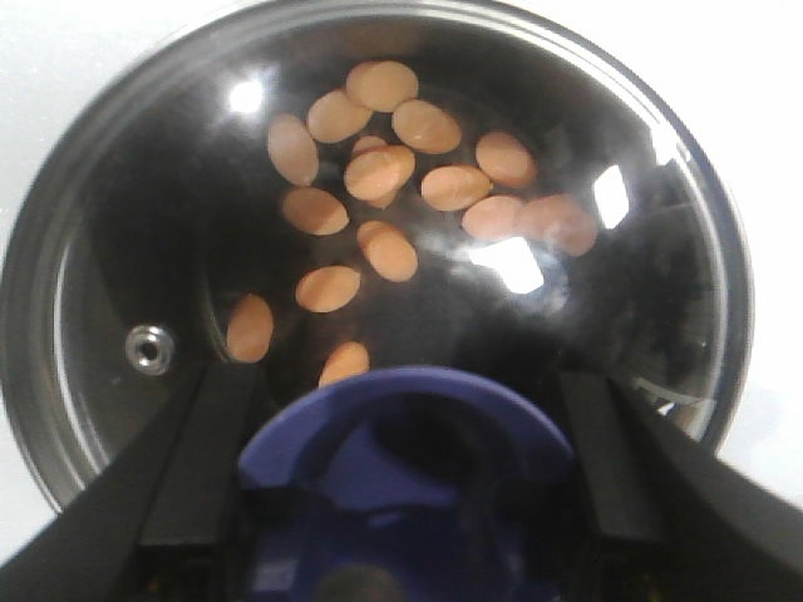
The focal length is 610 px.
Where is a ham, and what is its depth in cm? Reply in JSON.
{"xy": [378, 176], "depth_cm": 22.0}
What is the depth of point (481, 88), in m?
0.20
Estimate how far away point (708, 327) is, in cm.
16.3
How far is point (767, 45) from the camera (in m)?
0.23
